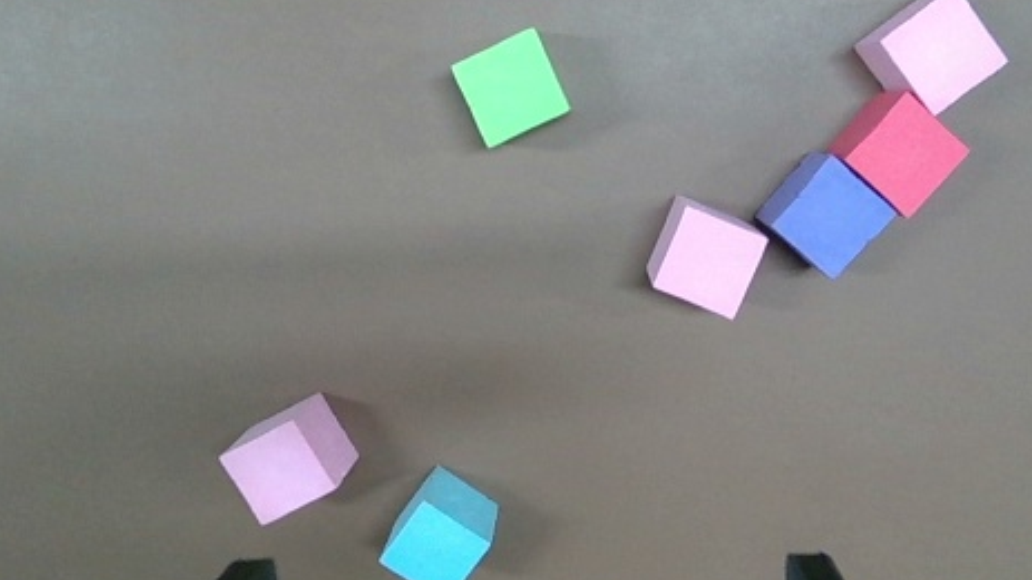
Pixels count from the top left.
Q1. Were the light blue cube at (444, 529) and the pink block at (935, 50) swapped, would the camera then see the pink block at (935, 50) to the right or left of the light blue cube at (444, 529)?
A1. Left

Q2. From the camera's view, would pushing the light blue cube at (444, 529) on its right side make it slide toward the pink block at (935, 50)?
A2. No

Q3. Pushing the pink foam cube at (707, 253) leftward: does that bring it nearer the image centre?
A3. Yes

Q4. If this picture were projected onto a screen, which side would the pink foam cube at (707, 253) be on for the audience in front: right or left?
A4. Right

